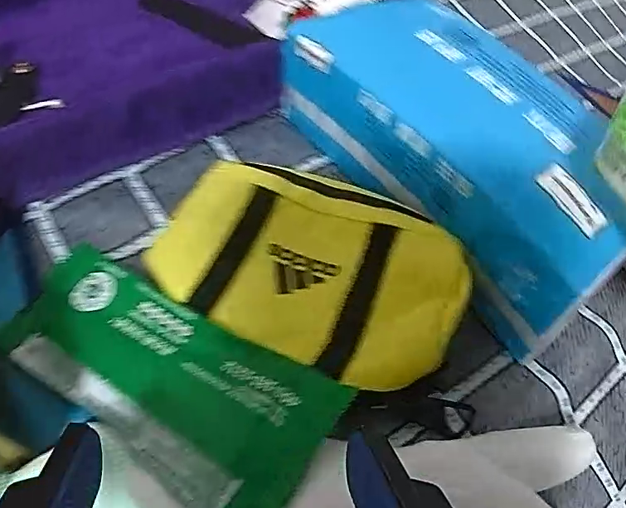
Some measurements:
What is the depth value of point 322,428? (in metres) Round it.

0.14 metres.

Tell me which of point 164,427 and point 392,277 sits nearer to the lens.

Point 164,427.

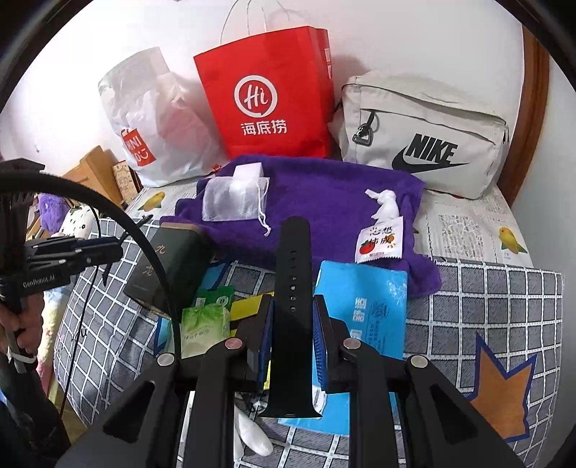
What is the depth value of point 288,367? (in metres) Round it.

0.10 metres.

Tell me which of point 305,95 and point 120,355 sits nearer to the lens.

Point 120,355.

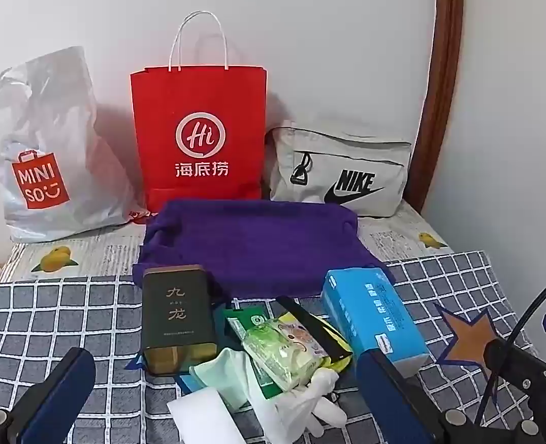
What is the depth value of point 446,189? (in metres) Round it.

0.78 metres.

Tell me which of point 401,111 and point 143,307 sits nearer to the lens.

Point 143,307.

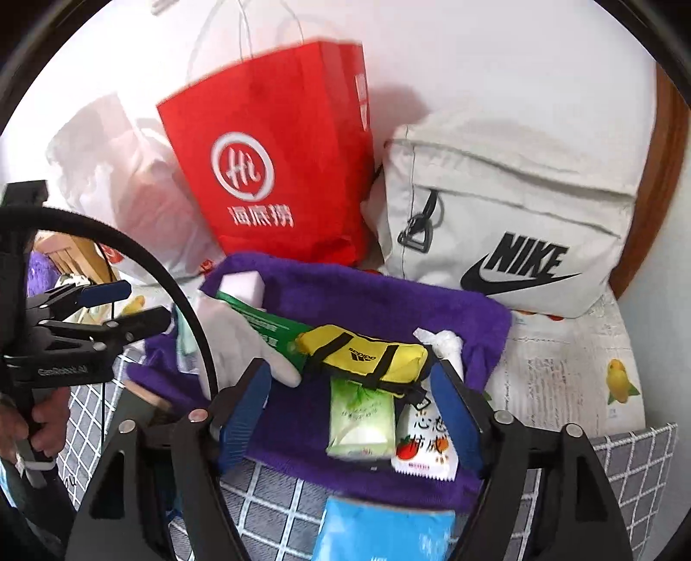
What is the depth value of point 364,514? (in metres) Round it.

0.13 metres.

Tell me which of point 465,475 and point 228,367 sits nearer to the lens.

Point 465,475.

